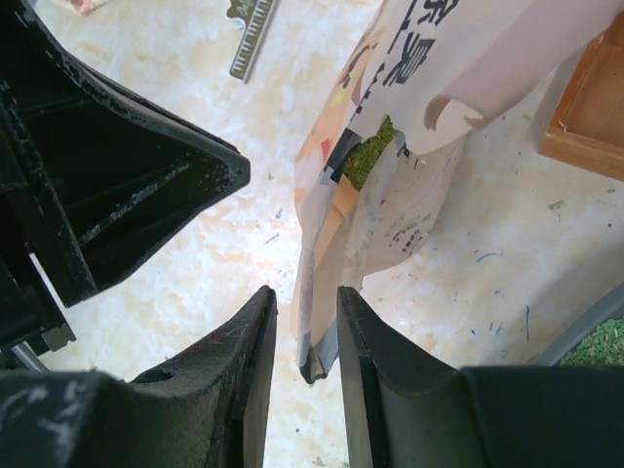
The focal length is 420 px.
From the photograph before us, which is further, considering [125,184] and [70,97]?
[125,184]

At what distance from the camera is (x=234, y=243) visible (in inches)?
16.52

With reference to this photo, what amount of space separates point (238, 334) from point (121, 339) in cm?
43.4

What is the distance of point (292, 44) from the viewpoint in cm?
41.1

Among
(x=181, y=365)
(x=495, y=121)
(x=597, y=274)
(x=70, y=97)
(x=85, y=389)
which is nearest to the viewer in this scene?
(x=85, y=389)

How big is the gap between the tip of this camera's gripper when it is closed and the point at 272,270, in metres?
0.25

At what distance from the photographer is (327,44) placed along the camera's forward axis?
395mm

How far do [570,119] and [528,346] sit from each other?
0.17m

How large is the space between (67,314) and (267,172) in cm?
31.6

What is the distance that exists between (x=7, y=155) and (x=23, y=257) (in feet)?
0.12

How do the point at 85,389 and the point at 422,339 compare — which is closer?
the point at 85,389

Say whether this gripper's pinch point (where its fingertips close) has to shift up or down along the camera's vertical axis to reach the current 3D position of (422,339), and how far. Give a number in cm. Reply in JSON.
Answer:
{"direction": "down", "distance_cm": 6.3}

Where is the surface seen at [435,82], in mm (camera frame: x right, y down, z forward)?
(43, -53, 146)

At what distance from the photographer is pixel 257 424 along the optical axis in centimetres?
9.9

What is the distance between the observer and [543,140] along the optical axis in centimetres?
28.0

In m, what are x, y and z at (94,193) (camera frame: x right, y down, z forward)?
(-0.066, -0.012, 0.127)

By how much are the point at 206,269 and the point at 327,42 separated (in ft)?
0.82

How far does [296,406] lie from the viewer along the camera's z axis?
14.78 inches

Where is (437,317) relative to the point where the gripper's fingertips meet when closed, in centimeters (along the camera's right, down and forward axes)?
(10.0, 4.5, 18.2)

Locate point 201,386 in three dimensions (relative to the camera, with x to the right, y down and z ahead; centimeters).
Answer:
(-1.5, 2.1, 5.8)

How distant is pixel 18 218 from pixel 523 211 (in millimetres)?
311

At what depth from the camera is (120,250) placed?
5.60 inches

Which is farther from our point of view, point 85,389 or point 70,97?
point 70,97

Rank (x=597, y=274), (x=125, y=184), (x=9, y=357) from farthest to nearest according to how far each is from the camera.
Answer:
(x=9, y=357) > (x=597, y=274) > (x=125, y=184)

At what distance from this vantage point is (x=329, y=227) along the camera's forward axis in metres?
0.18

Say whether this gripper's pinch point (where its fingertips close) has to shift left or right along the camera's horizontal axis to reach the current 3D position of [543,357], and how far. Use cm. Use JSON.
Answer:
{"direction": "right", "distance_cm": 14.1}

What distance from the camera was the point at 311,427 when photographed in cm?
36.8
